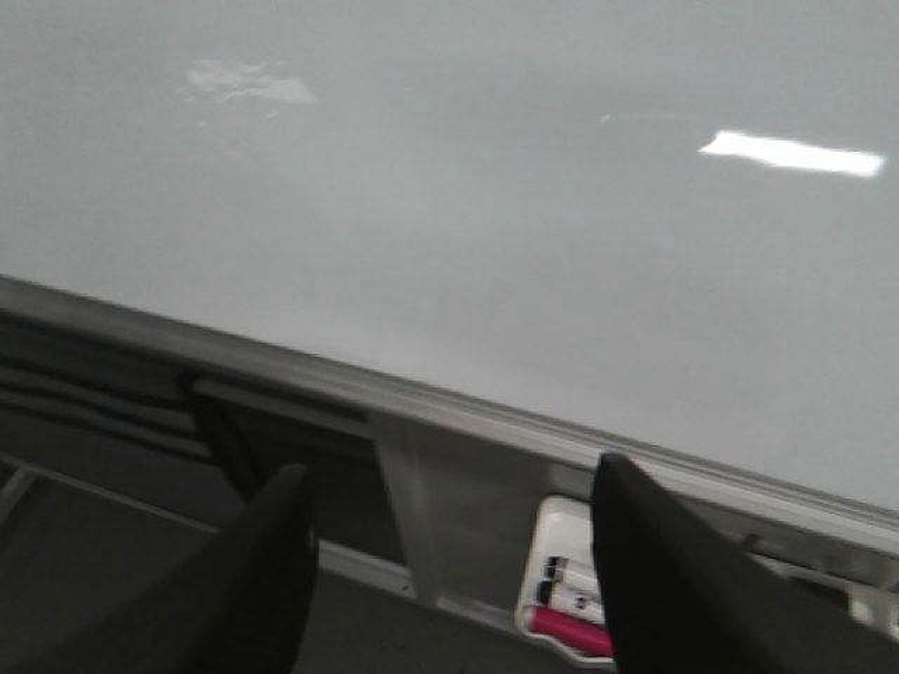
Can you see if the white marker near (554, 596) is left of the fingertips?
nope
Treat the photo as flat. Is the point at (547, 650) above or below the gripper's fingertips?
In the photo, the point at (547, 650) is below the gripper's fingertips.
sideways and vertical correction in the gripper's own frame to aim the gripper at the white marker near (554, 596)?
Move 60 mm to the right and 217 mm down.
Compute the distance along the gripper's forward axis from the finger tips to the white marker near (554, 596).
That'd be 219 mm.
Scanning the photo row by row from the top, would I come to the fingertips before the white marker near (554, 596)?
Yep.
